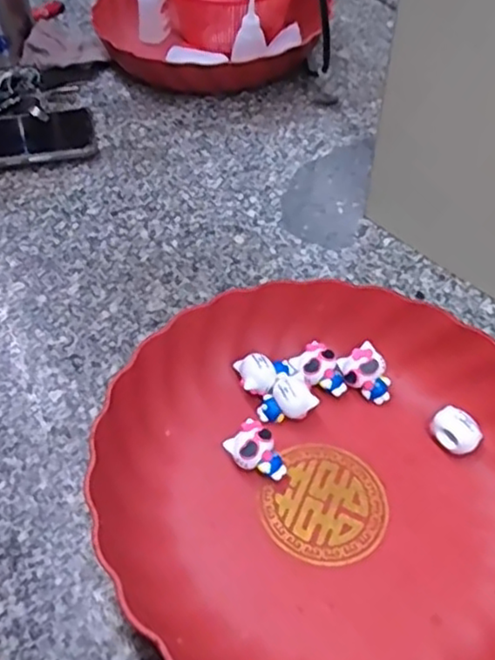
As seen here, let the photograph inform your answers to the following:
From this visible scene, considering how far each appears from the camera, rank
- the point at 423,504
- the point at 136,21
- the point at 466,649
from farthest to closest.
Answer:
1. the point at 136,21
2. the point at 423,504
3. the point at 466,649

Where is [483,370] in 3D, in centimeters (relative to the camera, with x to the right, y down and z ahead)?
(13.4, 2.3, 40.6)

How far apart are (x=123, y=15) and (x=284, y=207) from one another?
0.34 metres

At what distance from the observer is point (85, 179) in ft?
1.87

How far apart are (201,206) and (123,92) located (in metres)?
0.20

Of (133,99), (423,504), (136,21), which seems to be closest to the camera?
(423,504)

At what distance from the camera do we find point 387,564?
364mm

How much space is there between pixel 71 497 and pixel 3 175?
32.5cm

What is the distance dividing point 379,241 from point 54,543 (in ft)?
1.06

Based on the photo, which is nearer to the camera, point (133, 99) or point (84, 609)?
point (84, 609)

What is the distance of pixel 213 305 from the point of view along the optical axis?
1.355ft

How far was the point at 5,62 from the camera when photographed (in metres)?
0.70

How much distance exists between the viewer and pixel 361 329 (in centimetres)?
43.3

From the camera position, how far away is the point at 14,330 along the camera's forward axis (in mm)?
455

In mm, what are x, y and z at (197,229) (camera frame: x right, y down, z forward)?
(-41, -81, 530)

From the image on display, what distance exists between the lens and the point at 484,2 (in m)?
0.38

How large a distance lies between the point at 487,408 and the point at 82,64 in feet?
1.75

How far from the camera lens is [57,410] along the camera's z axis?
41.5 cm

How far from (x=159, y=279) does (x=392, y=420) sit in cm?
19.3

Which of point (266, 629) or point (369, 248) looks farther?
point (369, 248)

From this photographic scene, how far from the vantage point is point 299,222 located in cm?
53.7

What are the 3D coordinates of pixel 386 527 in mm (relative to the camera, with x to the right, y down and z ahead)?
(73, 106, 377)

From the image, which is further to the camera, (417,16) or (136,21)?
(136,21)
